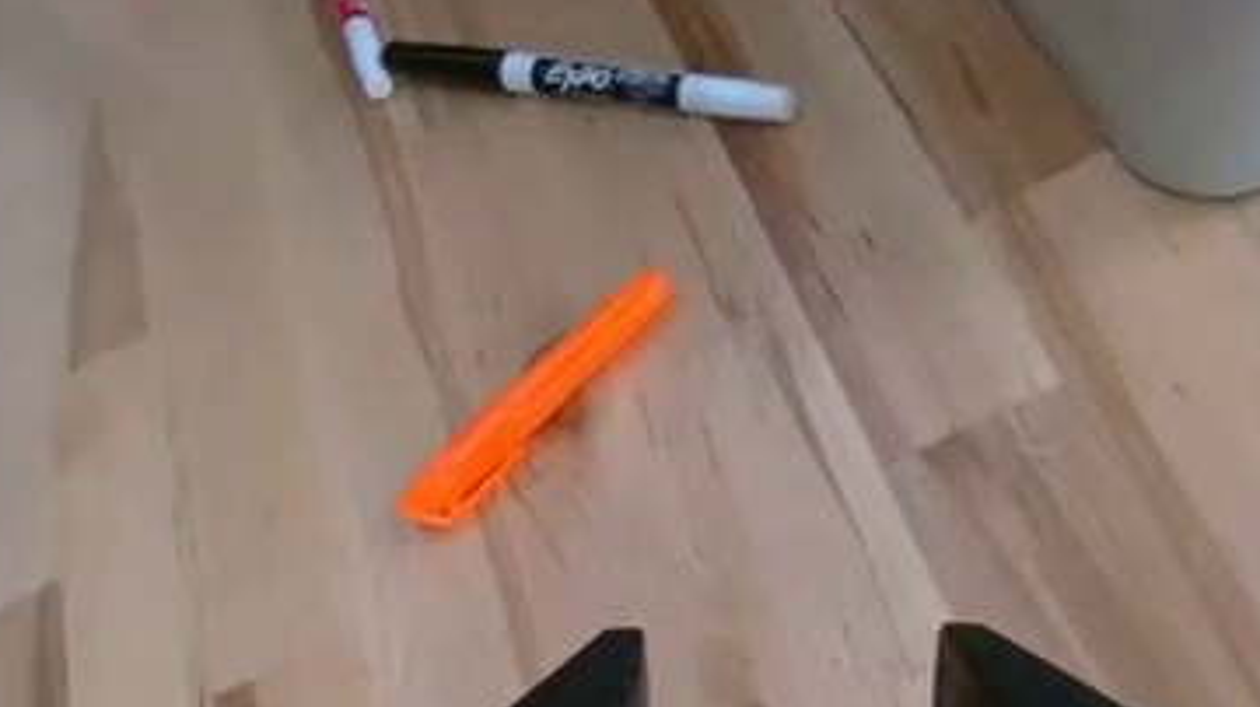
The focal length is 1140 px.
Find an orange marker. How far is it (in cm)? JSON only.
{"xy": [484, 453], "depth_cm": 27.9}
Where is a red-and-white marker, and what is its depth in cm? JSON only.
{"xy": [344, 5], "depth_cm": 36.4}
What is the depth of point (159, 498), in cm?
32.0
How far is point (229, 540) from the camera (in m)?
0.307
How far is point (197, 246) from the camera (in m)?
0.357
